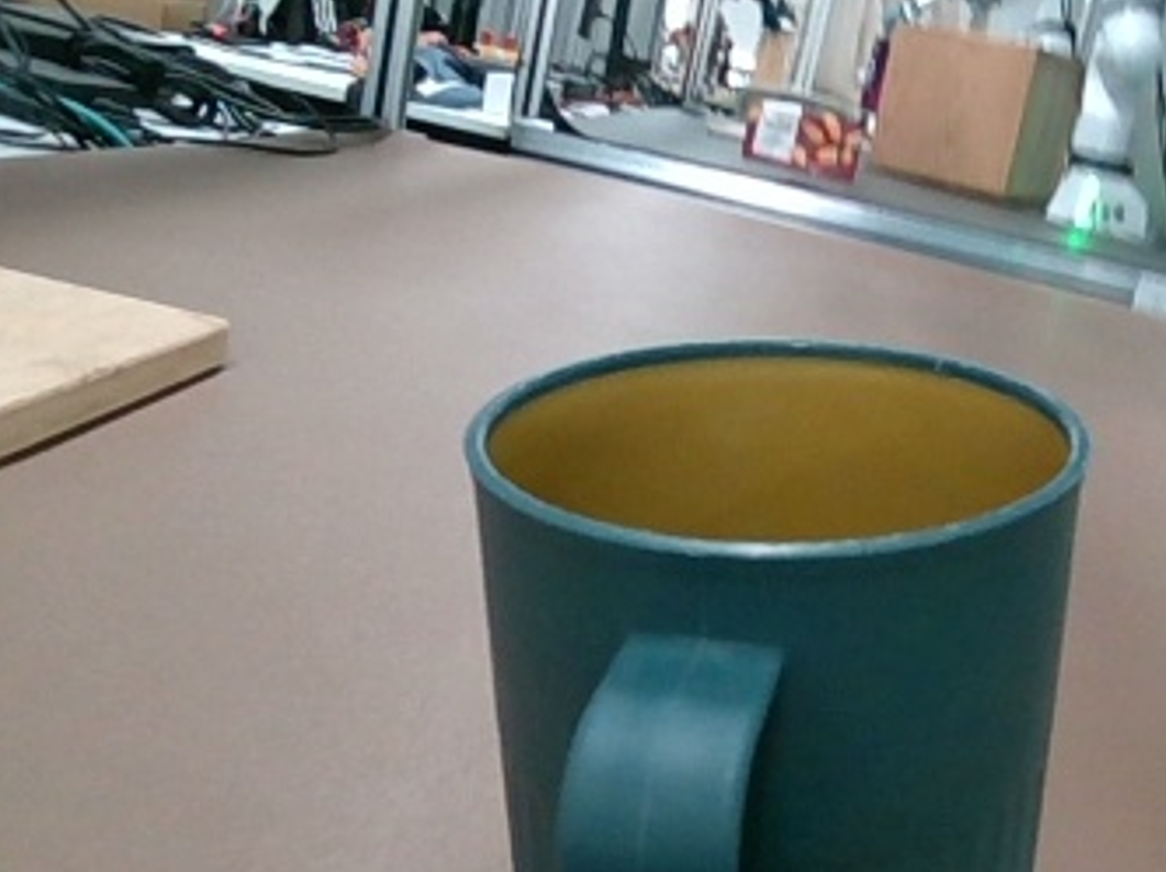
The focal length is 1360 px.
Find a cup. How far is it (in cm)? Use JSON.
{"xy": [779, 562], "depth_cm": 14.0}
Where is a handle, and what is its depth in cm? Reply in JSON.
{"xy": [677, 712], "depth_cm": 13.2}
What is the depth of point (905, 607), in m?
0.144
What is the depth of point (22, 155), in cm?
86.8
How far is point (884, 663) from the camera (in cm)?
14.6
